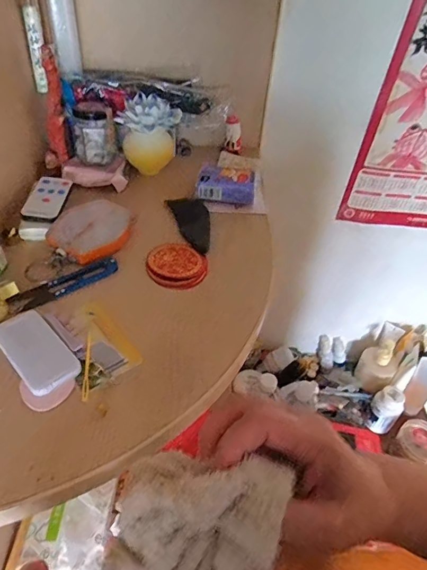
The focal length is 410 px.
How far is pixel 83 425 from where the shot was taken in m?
0.298

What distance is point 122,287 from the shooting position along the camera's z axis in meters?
0.404

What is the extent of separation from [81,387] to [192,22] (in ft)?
2.105

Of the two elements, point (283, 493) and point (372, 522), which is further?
point (372, 522)

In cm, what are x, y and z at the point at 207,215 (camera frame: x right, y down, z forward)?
(-0.7, -8.5, 50.8)

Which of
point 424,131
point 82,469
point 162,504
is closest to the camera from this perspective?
point 162,504

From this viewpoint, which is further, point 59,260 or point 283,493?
point 59,260

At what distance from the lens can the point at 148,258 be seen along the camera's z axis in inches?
17.26

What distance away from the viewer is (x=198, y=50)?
725mm

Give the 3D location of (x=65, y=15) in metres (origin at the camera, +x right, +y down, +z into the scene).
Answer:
(-0.184, -0.336, 0.515)

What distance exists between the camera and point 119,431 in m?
0.298

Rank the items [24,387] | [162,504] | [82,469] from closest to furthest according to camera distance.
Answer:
[162,504] < [82,469] < [24,387]

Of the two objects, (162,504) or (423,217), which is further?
(423,217)

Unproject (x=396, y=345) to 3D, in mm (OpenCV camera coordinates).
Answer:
(401, 132, 907)

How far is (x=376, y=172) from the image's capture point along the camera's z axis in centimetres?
67.7

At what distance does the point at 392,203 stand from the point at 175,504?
0.653 metres

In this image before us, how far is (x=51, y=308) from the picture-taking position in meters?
0.372

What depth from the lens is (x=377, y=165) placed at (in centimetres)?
66.9

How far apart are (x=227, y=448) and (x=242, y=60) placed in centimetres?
65.3

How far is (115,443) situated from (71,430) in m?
0.034

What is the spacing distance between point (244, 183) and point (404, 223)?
38.1 cm

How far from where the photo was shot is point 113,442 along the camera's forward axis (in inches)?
11.49

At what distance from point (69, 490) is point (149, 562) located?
8.8 cm
